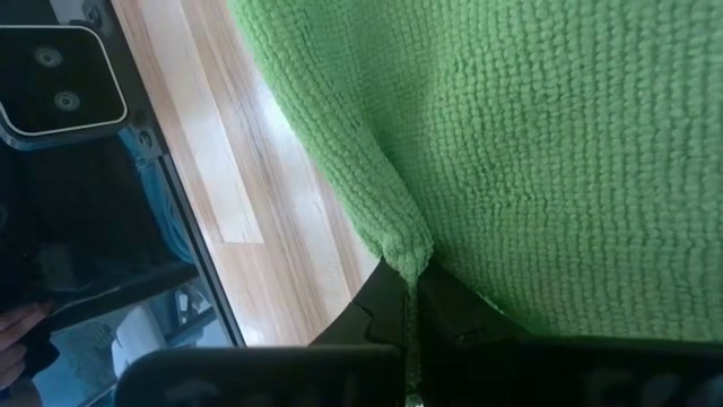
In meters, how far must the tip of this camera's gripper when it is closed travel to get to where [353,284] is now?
0.024

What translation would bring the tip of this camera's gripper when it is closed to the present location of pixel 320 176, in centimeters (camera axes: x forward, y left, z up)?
(0.9, 2.5, 2.8)

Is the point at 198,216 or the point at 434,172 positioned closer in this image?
the point at 434,172

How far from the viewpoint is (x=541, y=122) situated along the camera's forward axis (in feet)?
0.247

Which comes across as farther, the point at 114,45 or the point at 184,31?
the point at 114,45

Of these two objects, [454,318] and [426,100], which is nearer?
[454,318]

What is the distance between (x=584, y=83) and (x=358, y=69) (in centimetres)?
5.6

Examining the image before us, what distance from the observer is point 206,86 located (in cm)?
13.9

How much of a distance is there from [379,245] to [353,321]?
38 millimetres

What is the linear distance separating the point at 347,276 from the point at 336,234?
0.051 ft

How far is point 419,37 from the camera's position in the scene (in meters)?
0.089

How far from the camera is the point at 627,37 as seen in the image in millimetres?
66

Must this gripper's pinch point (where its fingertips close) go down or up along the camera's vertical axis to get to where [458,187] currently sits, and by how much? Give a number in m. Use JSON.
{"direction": "up", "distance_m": 0.023}

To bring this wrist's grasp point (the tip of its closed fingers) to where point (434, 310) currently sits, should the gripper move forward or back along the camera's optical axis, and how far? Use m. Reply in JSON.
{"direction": "back", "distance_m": 0.038}

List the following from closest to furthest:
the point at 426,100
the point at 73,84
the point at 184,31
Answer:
the point at 426,100 → the point at 184,31 → the point at 73,84

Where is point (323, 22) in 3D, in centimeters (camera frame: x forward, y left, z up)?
(9.8, 1.1, 5.0)

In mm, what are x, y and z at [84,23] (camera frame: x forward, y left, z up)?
(174, 135, 88)

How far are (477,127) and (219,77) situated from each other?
97mm

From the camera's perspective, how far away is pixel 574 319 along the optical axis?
0.083m

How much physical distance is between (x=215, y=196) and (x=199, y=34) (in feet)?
0.216

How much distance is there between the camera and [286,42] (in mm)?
99

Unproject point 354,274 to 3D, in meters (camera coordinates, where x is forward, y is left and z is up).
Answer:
(0.124, 0.003, -0.023)

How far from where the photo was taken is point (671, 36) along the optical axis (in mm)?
63

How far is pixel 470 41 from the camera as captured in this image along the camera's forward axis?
0.263ft

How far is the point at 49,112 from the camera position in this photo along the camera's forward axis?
0.160 m

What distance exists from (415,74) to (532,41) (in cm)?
2.8

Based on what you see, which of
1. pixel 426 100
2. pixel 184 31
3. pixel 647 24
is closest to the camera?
pixel 647 24
